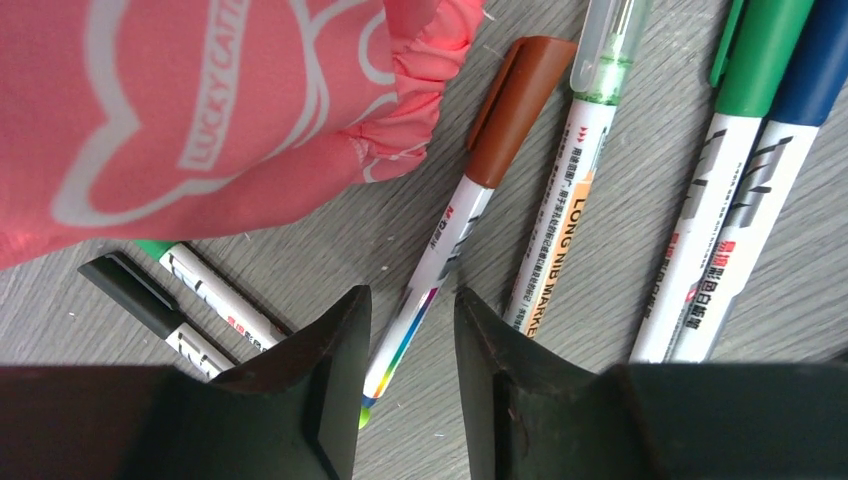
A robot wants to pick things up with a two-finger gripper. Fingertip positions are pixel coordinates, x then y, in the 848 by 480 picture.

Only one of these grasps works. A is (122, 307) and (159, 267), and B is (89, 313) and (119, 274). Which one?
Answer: A

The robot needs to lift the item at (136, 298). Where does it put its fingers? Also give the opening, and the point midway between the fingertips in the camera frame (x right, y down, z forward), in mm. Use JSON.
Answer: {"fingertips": [[166, 355], [229, 325]], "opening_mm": 40, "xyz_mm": [-92, 40, 179]}

